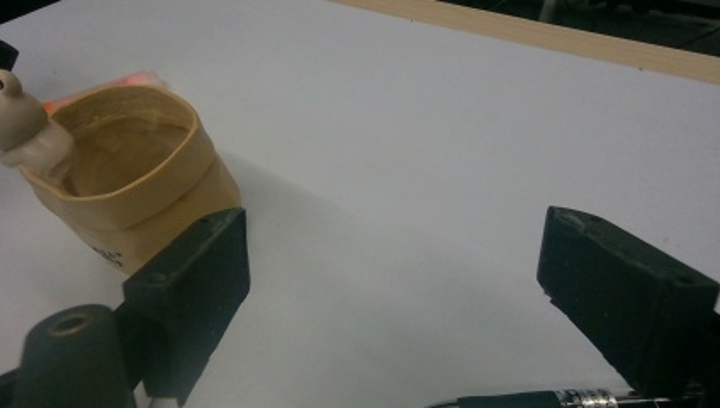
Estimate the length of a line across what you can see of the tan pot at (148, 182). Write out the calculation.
Physical span ~ 6.5 cm
Edges: (58, 215), (201, 124)
Apparent span = sqrt((201 - 58)**2 + (215 - 124)**2) = 169 px
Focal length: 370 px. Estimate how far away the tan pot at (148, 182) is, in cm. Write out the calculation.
Depth = focal length * physical span / apparent span = 370 * 6.5 / 169 = 14.2 cm
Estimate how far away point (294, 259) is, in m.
0.199
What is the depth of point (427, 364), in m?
0.160
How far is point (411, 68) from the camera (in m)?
0.310
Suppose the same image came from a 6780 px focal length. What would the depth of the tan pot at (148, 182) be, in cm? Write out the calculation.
Depth = focal length * physical span / apparent span = 6780 * 6.5 / 169 = 260.8 cm
